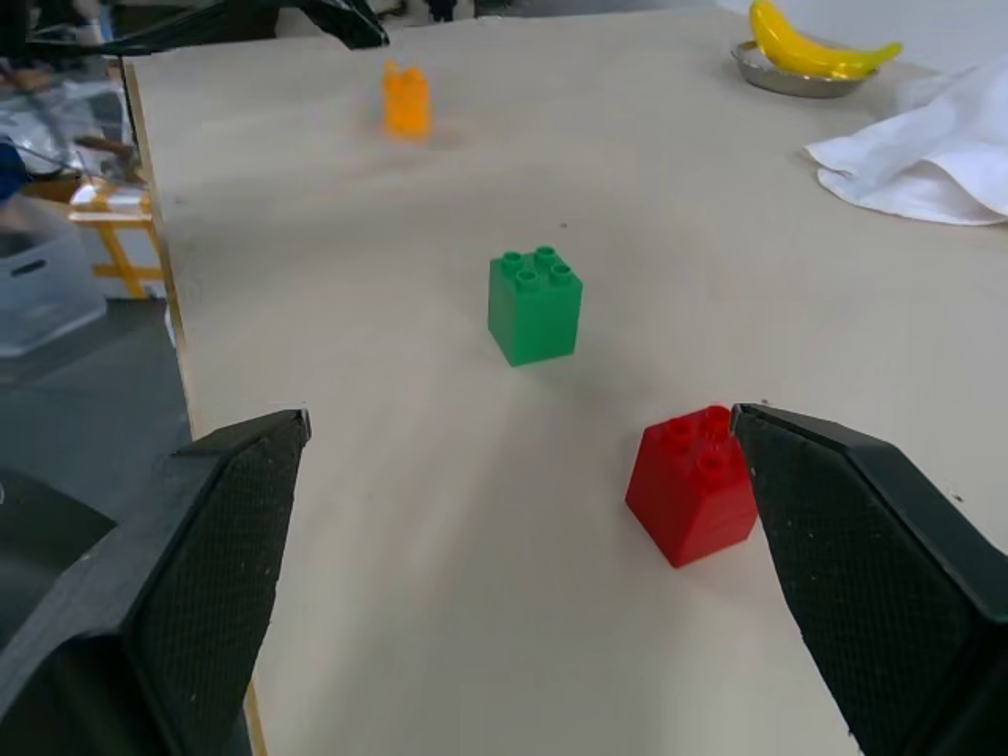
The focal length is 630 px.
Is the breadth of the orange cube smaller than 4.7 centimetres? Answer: yes
